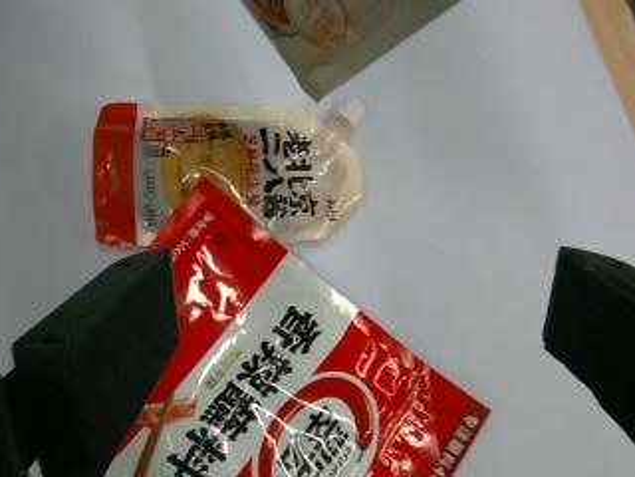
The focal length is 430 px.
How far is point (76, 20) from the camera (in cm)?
27.6
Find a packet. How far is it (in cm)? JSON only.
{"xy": [280, 159], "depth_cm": 27.8}
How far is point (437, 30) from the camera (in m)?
0.341
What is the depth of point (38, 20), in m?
0.270
